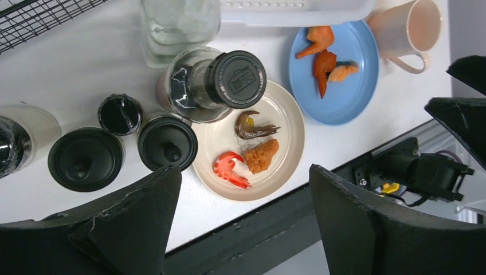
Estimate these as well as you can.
Q1. From the bottle at (181,22), which vertical direction in the image leads to the cream plate at (277,107)? Say up or down.
A1. down

Q2. Is the black-lidded jar at (211,83) more than 9.9 centimetres from the gripper's fingertips in a straight line? Reply YES or NO.
A2. NO

Q3. Is the perpendicular distance from the white slotted basket at (260,12) to the gripper's pointing axis greater than 4 centimetres? Reply YES or NO.
A3. NO

Q4. Destination is the white slotted basket at (260,12). Moving the cream plate at (277,107) there: closer to the camera or farther from the camera?
A4. closer

